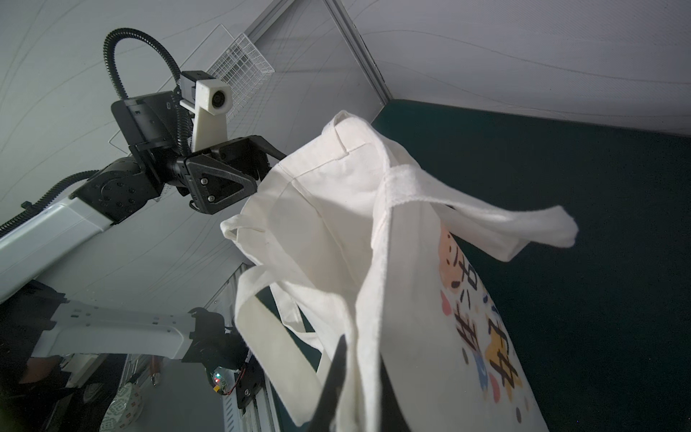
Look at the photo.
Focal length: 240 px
Relative to the camera, the spot at pixel (259, 415) sits at a depth of 462 mm.
Relative to the camera, the spot at pixel (201, 383) sits at a depth of 613 mm.
Relative to the camera, the spot at pixel (332, 158) sits at a depth of 228 mm.
Relative to the camera, the spot at pixel (438, 30) sits at a depth of 492 mm.
Relative to the camera, the spot at pixel (358, 72) sits at a depth of 757 mm.
Relative to the camera, the spot at pixel (76, 175) sits at a depth of 312 mm.
The spot at pixel (98, 156) sits 556 mm from the camera.
